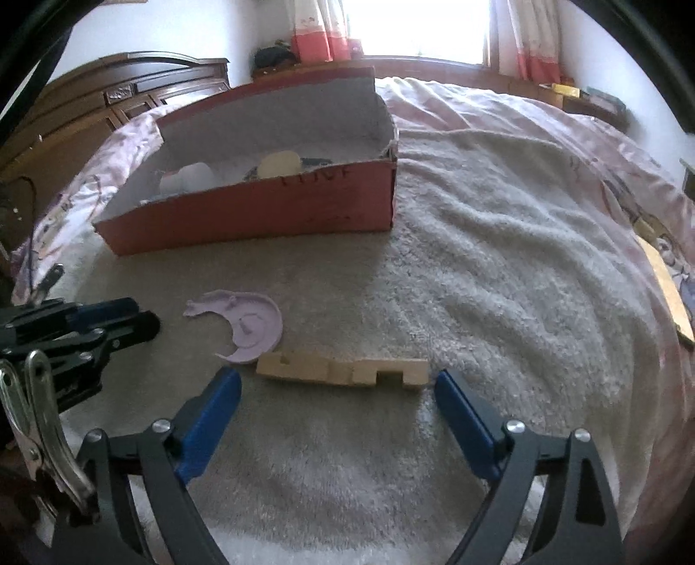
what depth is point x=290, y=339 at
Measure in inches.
5.2
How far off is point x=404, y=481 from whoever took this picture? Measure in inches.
3.5
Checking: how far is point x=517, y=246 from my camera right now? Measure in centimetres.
14.8
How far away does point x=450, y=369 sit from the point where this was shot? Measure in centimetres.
10.3
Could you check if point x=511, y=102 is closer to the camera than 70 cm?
yes
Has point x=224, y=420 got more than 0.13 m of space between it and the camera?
no
